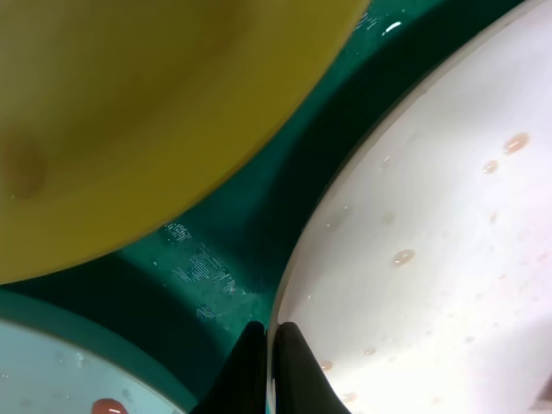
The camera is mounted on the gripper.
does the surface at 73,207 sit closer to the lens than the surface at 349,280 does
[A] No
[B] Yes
B

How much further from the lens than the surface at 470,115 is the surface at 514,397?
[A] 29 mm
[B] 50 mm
B

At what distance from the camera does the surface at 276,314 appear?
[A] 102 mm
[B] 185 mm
A

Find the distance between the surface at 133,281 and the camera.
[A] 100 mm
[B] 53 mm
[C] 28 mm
A

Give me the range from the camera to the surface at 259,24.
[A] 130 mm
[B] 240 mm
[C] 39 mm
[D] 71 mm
D

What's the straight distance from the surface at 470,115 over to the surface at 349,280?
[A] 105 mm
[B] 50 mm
B

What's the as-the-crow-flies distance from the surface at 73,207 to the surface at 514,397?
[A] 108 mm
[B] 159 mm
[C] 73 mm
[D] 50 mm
B

